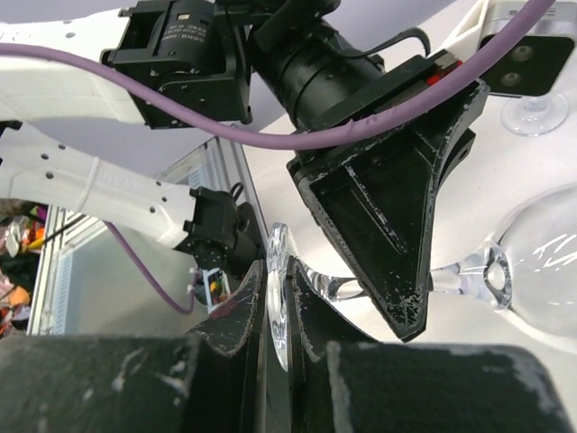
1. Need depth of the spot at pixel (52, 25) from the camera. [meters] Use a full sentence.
From where the picture was taken, the spot at pixel (52, 25) is about 0.237 m away.
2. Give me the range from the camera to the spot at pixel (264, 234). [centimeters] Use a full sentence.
The spot at pixel (264, 234) sits 55.6 cm from the camera.
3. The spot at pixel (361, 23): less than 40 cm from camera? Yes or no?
no
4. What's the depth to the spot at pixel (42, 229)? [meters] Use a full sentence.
The spot at pixel (42, 229) appears at a camera distance of 2.087 m.
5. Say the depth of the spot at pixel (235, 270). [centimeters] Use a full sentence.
The spot at pixel (235, 270) has a depth from the camera of 50.5 cm.
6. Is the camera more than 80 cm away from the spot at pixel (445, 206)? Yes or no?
no
